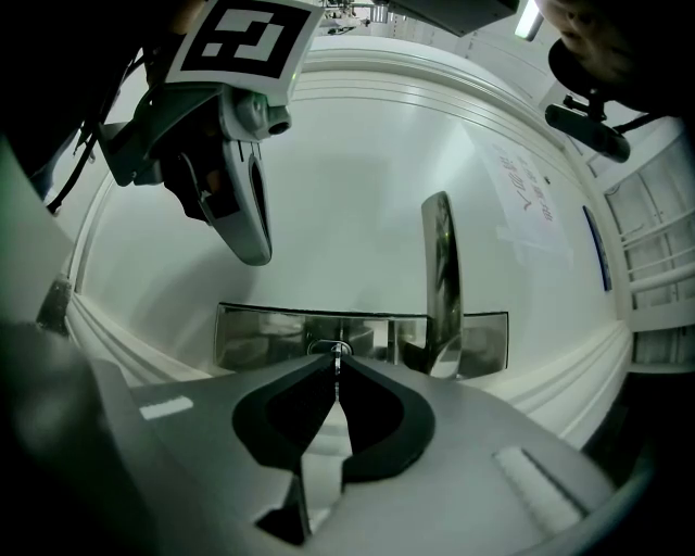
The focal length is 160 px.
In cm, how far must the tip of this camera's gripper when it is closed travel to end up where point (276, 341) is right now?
7.2

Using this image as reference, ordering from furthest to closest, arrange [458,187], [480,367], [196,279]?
[458,187]
[196,279]
[480,367]

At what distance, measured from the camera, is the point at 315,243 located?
0.173m

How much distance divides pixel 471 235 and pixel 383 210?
11.9 cm

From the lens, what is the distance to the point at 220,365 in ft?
0.458

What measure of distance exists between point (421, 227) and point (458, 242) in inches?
2.00

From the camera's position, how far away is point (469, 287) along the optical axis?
0.532 feet

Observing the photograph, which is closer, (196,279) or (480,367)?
(480,367)

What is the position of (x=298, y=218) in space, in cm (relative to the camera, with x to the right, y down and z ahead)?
(-5.6, -6.5, 18.0)

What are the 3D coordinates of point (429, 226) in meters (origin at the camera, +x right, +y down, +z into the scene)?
(0.063, -0.037, 0.115)

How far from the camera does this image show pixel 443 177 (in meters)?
0.195

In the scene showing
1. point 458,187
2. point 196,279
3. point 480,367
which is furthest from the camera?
point 458,187

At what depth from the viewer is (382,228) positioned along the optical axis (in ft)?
0.580

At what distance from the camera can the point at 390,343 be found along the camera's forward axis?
0.472 feet

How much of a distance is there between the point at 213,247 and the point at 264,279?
0.092 meters

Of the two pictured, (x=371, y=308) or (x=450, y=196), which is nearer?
(x=371, y=308)

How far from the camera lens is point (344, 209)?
0.182 m

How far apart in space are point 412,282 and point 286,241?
144 mm

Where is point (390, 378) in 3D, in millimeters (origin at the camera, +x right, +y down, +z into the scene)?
(22, 53, 74)

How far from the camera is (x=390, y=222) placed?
7.04 inches

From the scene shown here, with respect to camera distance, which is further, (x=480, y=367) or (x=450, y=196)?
(x=450, y=196)

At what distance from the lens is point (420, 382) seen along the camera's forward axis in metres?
0.069

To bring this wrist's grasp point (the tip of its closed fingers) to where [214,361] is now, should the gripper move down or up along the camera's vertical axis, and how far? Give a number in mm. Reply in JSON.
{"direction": "down", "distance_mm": 44}

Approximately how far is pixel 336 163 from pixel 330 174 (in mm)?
22

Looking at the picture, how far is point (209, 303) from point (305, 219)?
152mm

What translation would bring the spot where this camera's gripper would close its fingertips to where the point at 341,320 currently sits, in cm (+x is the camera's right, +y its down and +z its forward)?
(0.2, -1.0, 4.4)

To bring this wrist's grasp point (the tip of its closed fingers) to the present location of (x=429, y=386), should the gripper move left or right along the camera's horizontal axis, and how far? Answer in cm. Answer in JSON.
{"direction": "right", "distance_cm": 4.7}
